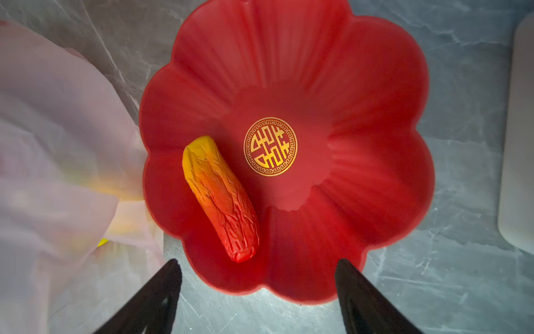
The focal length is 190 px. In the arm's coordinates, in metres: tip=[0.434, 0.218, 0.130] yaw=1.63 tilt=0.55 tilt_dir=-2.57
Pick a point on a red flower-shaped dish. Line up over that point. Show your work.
Red flower-shaped dish: pixel (318, 67)
Spot straight below the gripper: (288, 213)
Offset right in the image ~ 0.031 m
Offset up in the image ~ 0.133 m
Image right, in the arm's axes = (cos(yaw), sin(yaw)) = (cos(1.63), sin(1.63)) = (-0.059, 0.998)
Image up, in the arm's axes = (-sin(yaw), cos(yaw)) = (-0.998, -0.059)
Move = offset right * image right + offset up * image up = 0.031 * (-0.059, 0.998) + 0.133 * (-0.998, -0.059) = (-0.135, 0.023) m
Target = tip + move = (0.434, 0.218) + (-0.135, 0.023) = (0.299, 0.241) m
Distance to move = sqrt((-0.135)**2 + 0.023**2) = 0.137 m
Lined up before moving (within 0.02 m)? 0.137 >= 0.02, so no
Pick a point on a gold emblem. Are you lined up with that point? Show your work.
Gold emblem: pixel (269, 145)
Spot straight below the gripper: (288, 213)
Offset right in the image ~ -0.019 m
Offset up in the image ~ 0.068 m
Image right, in the arm's axes = (cos(yaw), sin(yaw)) = (cos(1.63), sin(1.63)) = (-0.059, 0.998)
Image up, in the arm's axes = (-sin(yaw), cos(yaw)) = (-0.998, -0.059)
Move = offset right * image right + offset up * image up = -0.019 * (-0.059, 0.998) + 0.068 * (-0.998, -0.059) = (-0.067, -0.023) m
Target = tip + move = (0.434, 0.218) + (-0.067, -0.023) = (0.367, 0.195) m
Distance to move = sqrt((-0.067)**2 + (-0.023)**2) = 0.071 m
Lined up (within 0.02 m)? 0.071 >= 0.02, so no
